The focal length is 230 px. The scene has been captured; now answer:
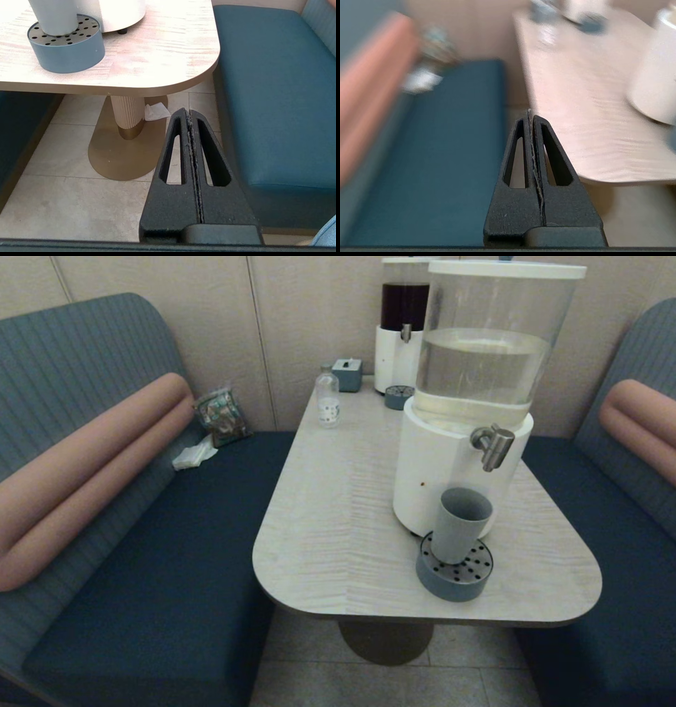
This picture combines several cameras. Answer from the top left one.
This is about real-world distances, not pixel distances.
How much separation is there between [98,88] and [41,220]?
78.8 cm

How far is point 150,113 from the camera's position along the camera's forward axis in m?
1.242

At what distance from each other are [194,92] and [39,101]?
33.96 inches

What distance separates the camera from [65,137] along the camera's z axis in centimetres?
116.9

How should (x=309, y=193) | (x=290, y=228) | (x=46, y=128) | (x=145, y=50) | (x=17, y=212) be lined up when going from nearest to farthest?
1. (x=145, y=50)
2. (x=309, y=193)
3. (x=290, y=228)
4. (x=17, y=212)
5. (x=46, y=128)

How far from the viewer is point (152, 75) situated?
1.261ft

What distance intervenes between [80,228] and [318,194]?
2.703 ft

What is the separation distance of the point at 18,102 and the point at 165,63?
80.2 centimetres

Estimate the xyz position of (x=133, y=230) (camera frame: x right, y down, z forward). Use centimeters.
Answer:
(-13.6, 40.9, 88.2)

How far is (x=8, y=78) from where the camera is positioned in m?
0.374

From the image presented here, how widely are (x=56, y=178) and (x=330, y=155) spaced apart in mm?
1031

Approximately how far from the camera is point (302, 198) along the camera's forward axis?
624 millimetres

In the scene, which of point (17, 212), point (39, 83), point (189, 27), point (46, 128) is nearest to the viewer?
point (39, 83)

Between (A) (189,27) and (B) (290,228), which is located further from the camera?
(B) (290,228)

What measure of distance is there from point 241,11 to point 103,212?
123.0cm

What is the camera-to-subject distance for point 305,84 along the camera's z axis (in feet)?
2.616

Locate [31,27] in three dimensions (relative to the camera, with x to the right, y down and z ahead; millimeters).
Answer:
(-237, -171, 390)

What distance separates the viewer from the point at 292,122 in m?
0.675

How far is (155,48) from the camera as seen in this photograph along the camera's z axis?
438 mm

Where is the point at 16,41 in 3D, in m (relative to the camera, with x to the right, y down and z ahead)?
(-0.308, -0.172, 0.455)

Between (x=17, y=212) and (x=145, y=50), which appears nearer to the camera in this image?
(x=145, y=50)

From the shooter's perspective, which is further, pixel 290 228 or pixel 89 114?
pixel 89 114

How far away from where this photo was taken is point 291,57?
92.3 cm
